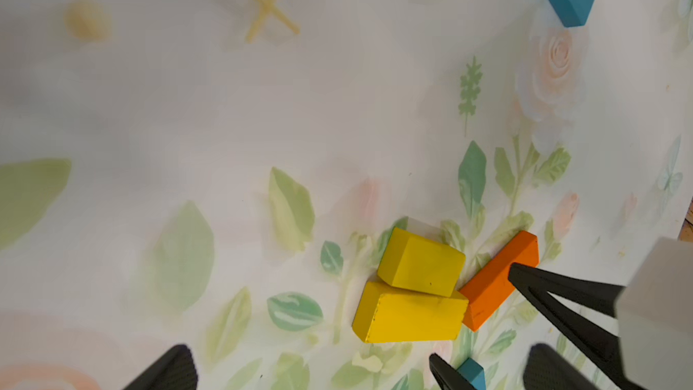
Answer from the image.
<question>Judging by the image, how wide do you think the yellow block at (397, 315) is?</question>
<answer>0.032m.</answer>
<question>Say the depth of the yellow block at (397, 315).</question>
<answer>0.209m.</answer>
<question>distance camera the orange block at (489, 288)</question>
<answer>0.260m.</answer>
